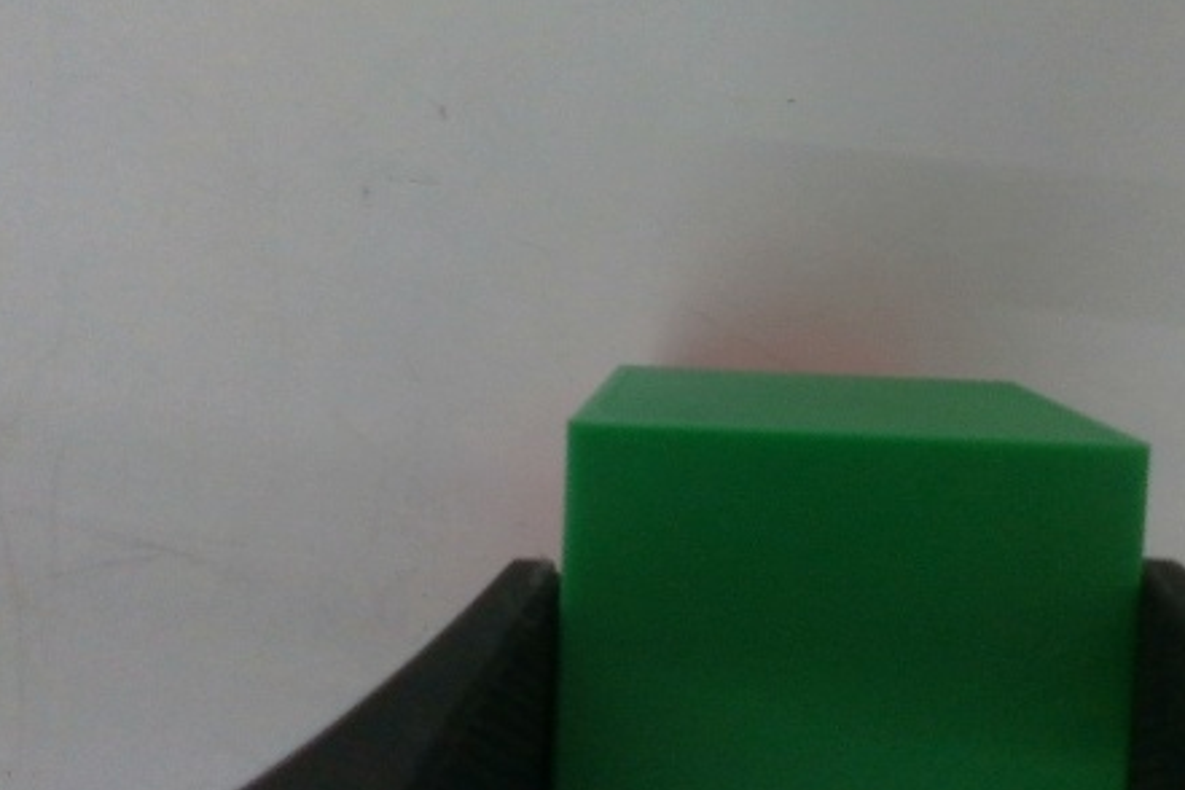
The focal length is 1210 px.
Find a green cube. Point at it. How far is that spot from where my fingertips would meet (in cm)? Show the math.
Where the fingertips would meet: pixel (834, 649), depth ≈ 11.9 cm
Green cube: pixel (853, 541), depth ≈ 11.3 cm
Forward = object depth - fingertip depth = 11.3 - 11.9 = -0.6 cm
Right of the fingertips ≈ 0.1 cm
Down from the fingertips ≈ -1.1 cm
Straight-line distance = √(forward² + right² + down²) = √((-0.6)² + 0.1² + (-1.1)²) = 1.3 cm
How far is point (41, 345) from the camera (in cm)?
22.2
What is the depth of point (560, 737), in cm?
11.0
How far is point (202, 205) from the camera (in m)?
0.222
